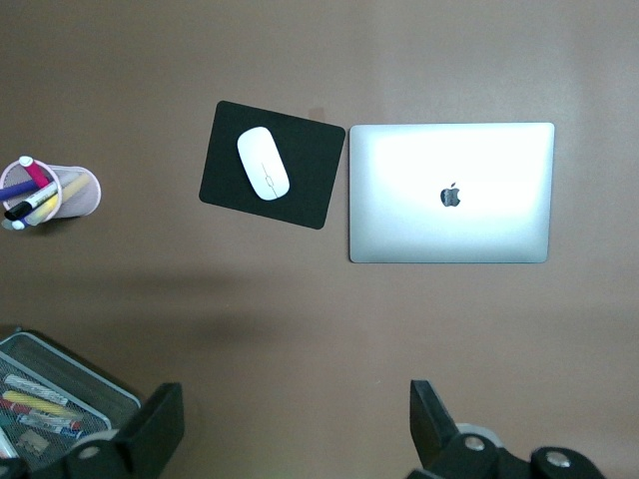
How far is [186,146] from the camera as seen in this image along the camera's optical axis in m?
0.618

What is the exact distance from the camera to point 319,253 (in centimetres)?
62.2

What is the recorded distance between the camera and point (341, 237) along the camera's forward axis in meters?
0.616

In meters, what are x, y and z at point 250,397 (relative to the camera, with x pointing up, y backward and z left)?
(-0.263, -0.658, 0.124)

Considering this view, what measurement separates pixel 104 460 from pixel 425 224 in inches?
21.62

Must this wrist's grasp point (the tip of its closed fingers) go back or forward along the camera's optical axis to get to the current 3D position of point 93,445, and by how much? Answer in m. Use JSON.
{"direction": "back", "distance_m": 0.059}

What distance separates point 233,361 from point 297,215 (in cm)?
27.1

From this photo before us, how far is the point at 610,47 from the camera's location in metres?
0.556

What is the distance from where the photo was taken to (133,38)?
0.604 meters

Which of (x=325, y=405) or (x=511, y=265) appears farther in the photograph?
(x=325, y=405)

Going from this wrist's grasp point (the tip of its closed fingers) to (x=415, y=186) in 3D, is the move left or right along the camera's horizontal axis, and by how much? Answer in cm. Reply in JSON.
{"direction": "right", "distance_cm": 15.3}

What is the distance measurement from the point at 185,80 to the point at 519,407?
0.751 metres

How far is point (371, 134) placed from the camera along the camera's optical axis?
1.929 ft

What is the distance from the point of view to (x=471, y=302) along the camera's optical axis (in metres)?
0.612

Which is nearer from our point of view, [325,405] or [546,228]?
[546,228]

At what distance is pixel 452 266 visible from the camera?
0.608m

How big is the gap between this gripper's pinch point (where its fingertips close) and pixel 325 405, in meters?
0.529

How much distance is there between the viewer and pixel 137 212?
2.086 feet

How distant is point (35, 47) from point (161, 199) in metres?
0.313

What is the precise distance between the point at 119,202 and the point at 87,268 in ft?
0.427

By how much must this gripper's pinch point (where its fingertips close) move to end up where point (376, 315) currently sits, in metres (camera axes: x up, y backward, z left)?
(-0.054, -0.461, -0.098)

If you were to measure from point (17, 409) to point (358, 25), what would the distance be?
828 mm

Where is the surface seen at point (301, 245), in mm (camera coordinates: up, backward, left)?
(-4, -622, 35)

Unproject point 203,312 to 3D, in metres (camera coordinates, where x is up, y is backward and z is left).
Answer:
(-0.116, -0.647, 0.200)

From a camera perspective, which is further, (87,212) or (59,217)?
(87,212)
